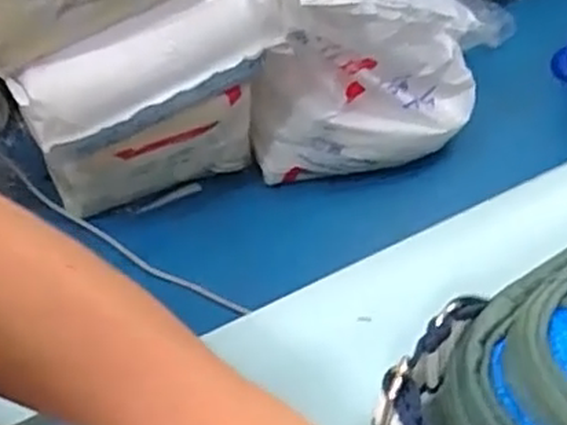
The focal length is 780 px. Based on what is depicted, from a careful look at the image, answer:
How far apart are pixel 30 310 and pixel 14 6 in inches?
27.75

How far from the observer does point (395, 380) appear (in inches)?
12.17

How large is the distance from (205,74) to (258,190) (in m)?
0.311

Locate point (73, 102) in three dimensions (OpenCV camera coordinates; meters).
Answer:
(-0.269, -0.139, 1.022)

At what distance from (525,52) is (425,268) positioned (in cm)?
124.7

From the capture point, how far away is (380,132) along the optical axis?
1.284 metres

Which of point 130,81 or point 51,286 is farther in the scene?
point 130,81

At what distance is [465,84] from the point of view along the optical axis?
1326mm

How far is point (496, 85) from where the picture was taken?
153.1cm

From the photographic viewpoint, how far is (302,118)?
1322 mm

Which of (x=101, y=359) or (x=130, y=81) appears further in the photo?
(x=130, y=81)

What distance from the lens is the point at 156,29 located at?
3.463ft

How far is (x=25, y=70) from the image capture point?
3.254ft

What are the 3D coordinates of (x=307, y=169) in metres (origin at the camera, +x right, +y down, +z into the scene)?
(0.041, -0.070, 1.316)

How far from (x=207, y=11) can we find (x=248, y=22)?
0.061m

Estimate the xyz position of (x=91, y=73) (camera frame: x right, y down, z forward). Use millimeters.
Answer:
(-245, -176, 1023)

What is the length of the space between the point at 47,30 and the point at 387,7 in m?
0.479

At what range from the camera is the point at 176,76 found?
1075 millimetres

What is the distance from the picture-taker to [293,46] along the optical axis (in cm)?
116.2

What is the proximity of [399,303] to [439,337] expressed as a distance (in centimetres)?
5.0
